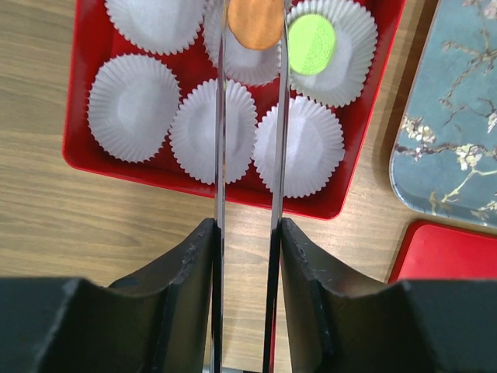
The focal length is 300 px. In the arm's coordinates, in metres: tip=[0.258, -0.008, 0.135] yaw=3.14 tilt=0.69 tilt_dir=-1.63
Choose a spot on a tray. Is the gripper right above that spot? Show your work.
Tray: pixel (444, 155)
Spot straight below the gripper: (243, 187)
Gap right in the picture ~ 0.184 m
Gap up in the picture ~ 0.021 m
Picture right, in the arm's axes = (cos(yaw), sin(yaw)) = (cos(3.14), sin(3.14)) = (-1.000, 0.002)
Picture up, in the arm's axes = (-sin(yaw), cos(yaw)) = (-0.002, -1.000)
Move = gap right * picture right + gap up * picture up = 0.184 * (-1.000, 0.002) + 0.021 * (-0.002, -1.000) = (-0.184, -0.021) m
Goal = tip + move = (0.258, -0.008) + (-0.184, -0.021) = (0.074, -0.029) m
Length of the move = sqrt((-0.184)**2 + (-0.021)**2) = 0.185 m
Lined up (within 0.02 m)? 0.185 >= 0.02, so no
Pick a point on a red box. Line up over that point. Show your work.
Red box: pixel (97, 43)
Spot straight below the gripper: (243, 187)
Gap right in the picture ~ -0.104 m
Gap up in the picture ~ 0.109 m
Picture right, in the arm's axes = (cos(yaw), sin(yaw)) = (cos(3.14), sin(3.14)) = (-1.000, 0.002)
Picture up, in the arm's axes = (-sin(yaw), cos(yaw)) = (-0.002, -1.000)
Move = gap right * picture right + gap up * picture up = -0.104 * (-1.000, 0.002) + 0.109 * (-0.002, -1.000) = (0.104, -0.109) m
Goal = tip + move = (0.258, -0.008) + (0.104, -0.109) = (0.362, -0.117) m
Length of the move = sqrt(0.104**2 + (-0.109)**2) = 0.151 m
Lined up to begin with (within 0.02 m)? 0.151 >= 0.02, so no
